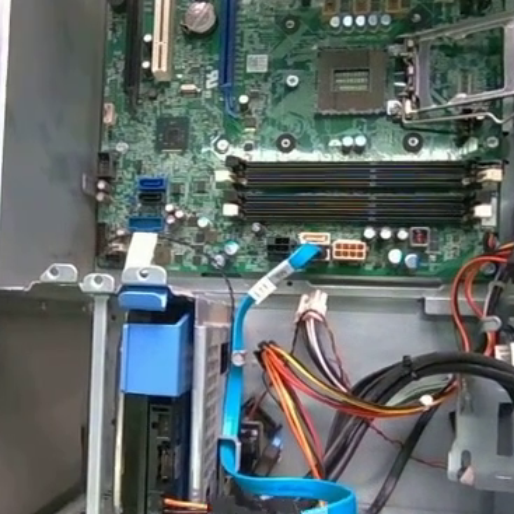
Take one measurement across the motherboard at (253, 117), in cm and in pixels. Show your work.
True size ≈ 24.2 cm
Opposite edges: (103, 116), (501, 121)
Apparent size = √((501 − 103)² + (121 − 116)²) = 398 px
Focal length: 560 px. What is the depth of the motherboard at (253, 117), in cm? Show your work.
Depth = focal length × true size / apparent size = 560 × 24.2 / 398 = 34.1 cm
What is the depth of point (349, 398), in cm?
27.2
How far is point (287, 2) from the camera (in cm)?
34.5
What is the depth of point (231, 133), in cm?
34.9
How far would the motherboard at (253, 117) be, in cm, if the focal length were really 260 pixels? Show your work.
Depth = focal length × true size / apparent size = 260 × 24.2 / 398 = 15.8 cm
